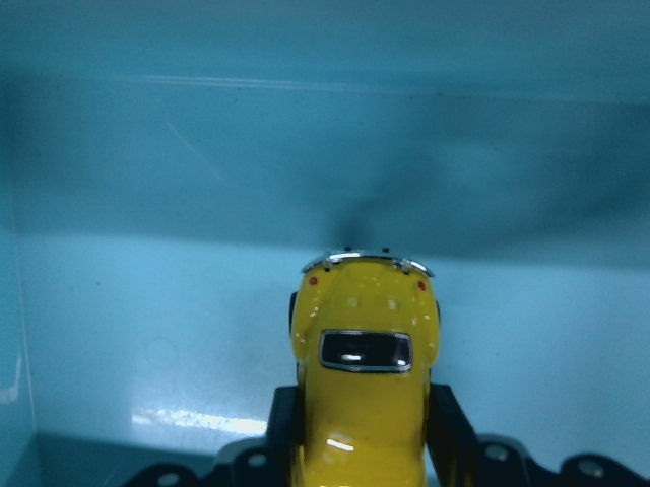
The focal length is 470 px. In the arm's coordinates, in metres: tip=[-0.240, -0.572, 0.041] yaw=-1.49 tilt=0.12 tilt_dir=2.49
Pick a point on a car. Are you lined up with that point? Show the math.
Car: pixel (364, 311)
Where the gripper would land: (362, 416)
Error right in the picture ≈ 0.000 m
Error up in the picture ≈ 0.042 m
Picture right, in the arm's axes = (cos(yaw), sin(yaw)) = (cos(-1.49), sin(-1.49)) = (0.081, -0.997)
Picture up, in the arm's axes = (-sin(yaw), cos(yaw)) = (0.997, 0.081)
Move = error right × picture right + error up × picture up = 0.000 × (0.081, -0.997) + 0.042 × (0.997, 0.081) = (0.042, 0.003) m
Target = tip + move = (-0.240, -0.572) + (0.042, 0.003) = (-0.198, -0.569) m
Distance to move = √(0.042² + 0.003²) = 0.042 m
Lined up (within 0.02 m)? 0.042 ≥ 0.02, so no
